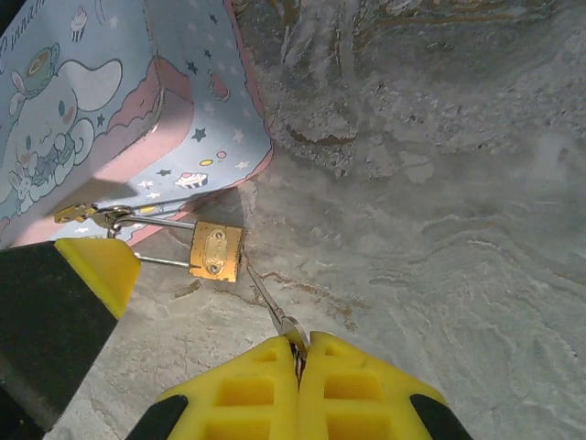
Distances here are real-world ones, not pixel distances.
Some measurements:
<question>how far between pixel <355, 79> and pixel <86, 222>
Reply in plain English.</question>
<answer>Straight line: 15.2 cm.</answer>
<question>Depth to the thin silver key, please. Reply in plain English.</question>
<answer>18.3 cm or so.</answer>
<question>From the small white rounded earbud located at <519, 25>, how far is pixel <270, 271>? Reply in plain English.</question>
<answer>I can't answer that: there isn't a small white rounded earbud in the photo.</answer>
